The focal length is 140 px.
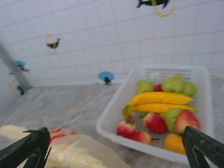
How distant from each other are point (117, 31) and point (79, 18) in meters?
0.173

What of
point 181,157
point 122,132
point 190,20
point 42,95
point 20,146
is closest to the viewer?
point 20,146

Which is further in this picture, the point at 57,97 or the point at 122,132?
the point at 57,97

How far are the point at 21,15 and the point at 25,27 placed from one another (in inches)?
1.94

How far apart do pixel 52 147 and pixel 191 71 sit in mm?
481

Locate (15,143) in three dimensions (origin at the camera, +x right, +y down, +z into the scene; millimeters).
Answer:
(-50, 31, 70)

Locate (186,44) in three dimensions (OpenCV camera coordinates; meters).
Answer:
(0.284, -0.155, 0.526)

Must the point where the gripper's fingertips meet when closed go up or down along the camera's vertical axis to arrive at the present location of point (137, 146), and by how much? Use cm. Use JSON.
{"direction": "down", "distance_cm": 10.0}

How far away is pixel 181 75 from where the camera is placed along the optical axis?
1.528ft

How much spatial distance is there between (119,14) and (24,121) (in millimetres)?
626

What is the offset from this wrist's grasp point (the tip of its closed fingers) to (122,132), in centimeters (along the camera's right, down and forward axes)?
(2.3, 10.1, 29.3)

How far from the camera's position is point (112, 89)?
0.662m

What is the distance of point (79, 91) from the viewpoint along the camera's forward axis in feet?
2.339

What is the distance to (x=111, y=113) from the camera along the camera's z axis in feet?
1.355

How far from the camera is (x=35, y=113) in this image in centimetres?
64.9

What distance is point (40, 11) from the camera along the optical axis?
592 millimetres

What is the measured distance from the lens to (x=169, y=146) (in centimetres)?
32.2

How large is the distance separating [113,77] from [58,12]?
1.241 ft

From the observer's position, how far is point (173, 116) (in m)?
0.375

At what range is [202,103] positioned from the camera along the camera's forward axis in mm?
363

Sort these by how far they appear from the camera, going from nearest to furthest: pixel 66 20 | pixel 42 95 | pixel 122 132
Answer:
pixel 122 132 → pixel 66 20 → pixel 42 95

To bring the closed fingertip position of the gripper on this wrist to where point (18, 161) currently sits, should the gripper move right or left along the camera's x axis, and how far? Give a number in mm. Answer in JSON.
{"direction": "left", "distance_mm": 48}

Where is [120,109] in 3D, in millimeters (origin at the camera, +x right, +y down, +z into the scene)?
(22, 81, 447)

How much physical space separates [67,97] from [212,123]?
606 millimetres

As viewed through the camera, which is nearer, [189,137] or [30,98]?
[189,137]

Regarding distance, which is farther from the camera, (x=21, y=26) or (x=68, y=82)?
(x=68, y=82)

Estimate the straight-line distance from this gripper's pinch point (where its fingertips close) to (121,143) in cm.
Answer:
23.9
